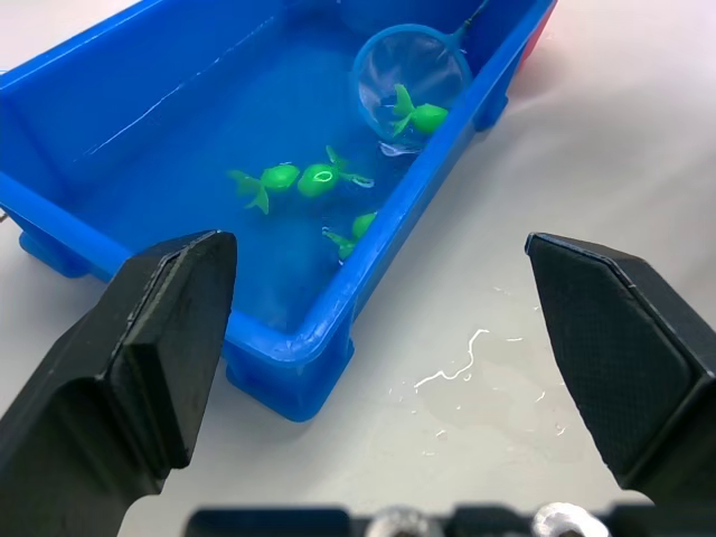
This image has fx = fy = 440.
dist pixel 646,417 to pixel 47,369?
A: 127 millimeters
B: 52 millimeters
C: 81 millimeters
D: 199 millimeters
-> C
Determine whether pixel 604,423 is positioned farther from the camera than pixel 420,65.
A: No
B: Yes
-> A
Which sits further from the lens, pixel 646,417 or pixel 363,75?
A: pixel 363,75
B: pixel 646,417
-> A
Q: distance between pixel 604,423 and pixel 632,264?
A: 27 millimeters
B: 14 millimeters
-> A
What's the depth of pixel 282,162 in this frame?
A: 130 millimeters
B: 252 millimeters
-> B
